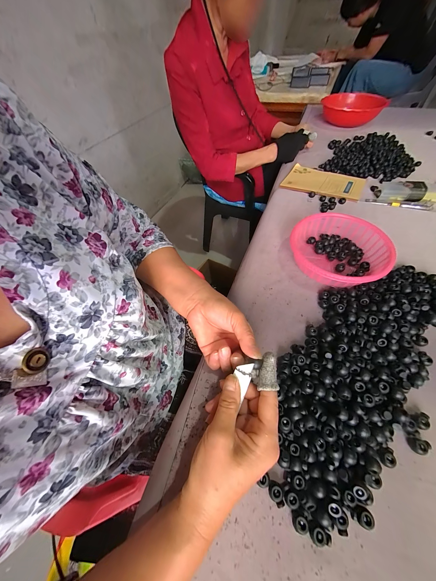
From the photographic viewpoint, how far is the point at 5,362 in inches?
6.14

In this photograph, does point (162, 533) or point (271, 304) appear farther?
point (271, 304)

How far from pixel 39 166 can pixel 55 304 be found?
12.1cm

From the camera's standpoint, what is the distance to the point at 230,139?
70.4 cm

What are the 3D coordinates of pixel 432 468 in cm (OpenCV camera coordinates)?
(24.3, 20.1, 21.9)

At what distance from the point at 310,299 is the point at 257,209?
63.7 centimetres

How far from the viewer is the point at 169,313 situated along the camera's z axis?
0.410 meters

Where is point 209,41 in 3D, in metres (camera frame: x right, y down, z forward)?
(-0.025, -0.738, 0.571)

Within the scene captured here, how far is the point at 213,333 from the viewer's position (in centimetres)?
27.4

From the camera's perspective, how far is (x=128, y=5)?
91.0 cm

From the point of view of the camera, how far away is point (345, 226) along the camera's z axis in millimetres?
401

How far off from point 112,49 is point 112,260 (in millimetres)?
1341

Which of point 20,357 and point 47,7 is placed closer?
point 20,357

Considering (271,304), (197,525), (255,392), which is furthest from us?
(271,304)

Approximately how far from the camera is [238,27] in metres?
0.548

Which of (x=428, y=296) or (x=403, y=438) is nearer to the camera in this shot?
(x=403, y=438)

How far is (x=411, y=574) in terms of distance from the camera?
180 mm

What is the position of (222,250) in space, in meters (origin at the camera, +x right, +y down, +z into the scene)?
(0.028, -0.249, 1.200)

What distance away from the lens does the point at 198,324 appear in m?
0.266

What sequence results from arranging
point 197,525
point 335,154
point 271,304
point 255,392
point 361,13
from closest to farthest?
point 197,525, point 255,392, point 271,304, point 335,154, point 361,13

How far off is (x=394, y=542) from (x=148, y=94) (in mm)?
1728

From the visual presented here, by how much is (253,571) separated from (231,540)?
2.8 cm

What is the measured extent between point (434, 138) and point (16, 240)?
49.22 inches
